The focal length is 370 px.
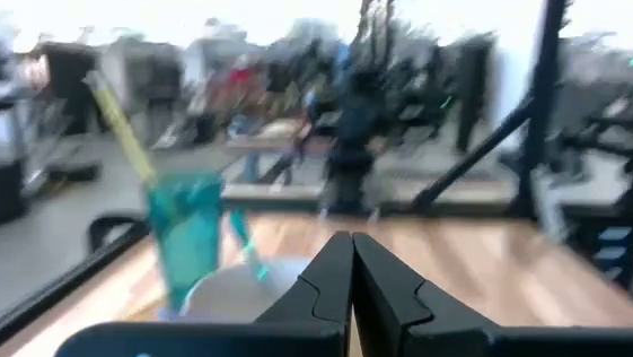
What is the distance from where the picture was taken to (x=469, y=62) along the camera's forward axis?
3.697 metres

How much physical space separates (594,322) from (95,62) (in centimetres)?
543.9

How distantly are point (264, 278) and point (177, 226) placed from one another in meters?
0.112

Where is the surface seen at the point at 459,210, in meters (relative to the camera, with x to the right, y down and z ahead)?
(0.307, 0.069, 0.772)

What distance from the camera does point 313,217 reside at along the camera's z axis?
783 millimetres

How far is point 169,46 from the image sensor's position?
4503mm

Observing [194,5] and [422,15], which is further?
[194,5]

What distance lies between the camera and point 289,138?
1.954m

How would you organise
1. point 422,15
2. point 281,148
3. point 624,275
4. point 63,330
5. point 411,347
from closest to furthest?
1. point 411,347
2. point 63,330
3. point 624,275
4. point 281,148
5. point 422,15

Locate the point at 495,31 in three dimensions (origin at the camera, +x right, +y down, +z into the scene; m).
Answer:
(1.784, -1.461, 3.616)

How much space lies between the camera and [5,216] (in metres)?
2.997

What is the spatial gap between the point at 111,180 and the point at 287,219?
4.280 metres

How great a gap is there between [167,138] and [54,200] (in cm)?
152.3

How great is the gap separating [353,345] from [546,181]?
573 millimetres

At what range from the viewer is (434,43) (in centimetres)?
364.8

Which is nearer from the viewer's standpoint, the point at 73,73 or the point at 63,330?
the point at 63,330

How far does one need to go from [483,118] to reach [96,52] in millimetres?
4632

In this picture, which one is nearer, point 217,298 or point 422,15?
point 217,298

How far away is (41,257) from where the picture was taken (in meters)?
2.474

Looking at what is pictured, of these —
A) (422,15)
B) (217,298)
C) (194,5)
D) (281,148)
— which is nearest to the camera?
(217,298)

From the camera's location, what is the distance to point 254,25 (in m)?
4.277

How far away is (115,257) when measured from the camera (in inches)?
22.90

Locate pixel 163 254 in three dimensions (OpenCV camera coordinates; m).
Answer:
(-0.175, 0.087, 0.417)
